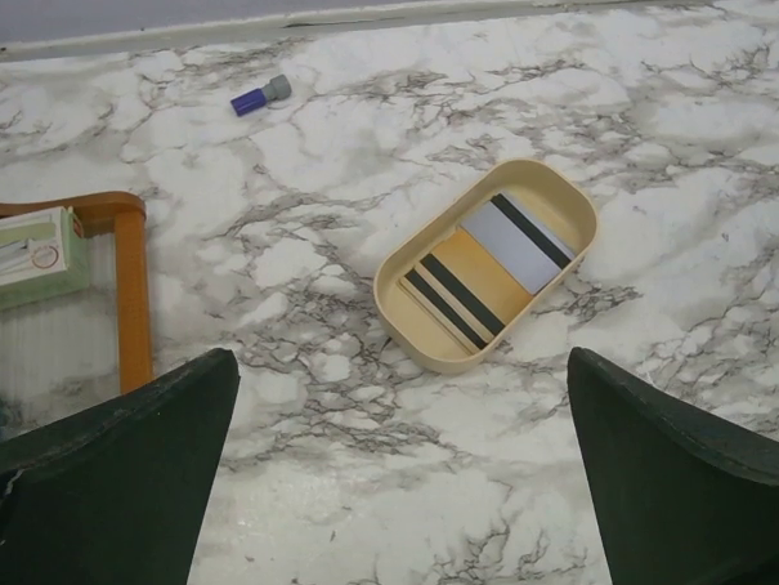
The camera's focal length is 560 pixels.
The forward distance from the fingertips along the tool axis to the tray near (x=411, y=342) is 145 millimetres.
